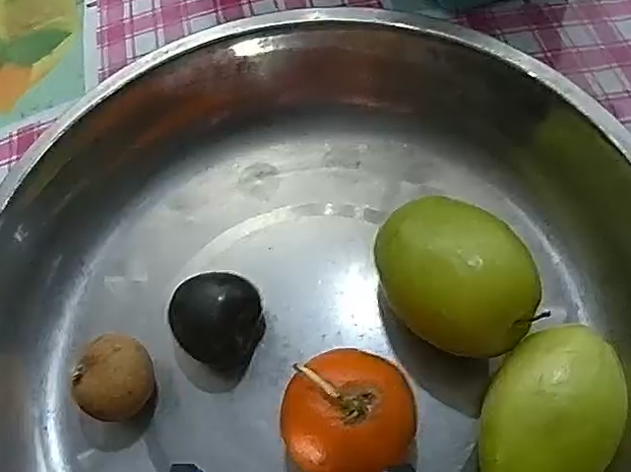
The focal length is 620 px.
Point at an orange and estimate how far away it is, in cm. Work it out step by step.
Position in the image: (349, 424)
Edges: (280, 417), (416, 417)
Size in the image = 416 - 280 = 136 px
Real size ≈ 3.5 cm
Depth = focal length * real size / size in the image = 620 * 3.5 / 136 = 16.0 cm
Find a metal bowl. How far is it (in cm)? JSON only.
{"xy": [258, 149], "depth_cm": 21.4}
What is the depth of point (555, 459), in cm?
14.0
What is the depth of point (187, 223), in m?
0.21
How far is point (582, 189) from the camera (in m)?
0.17
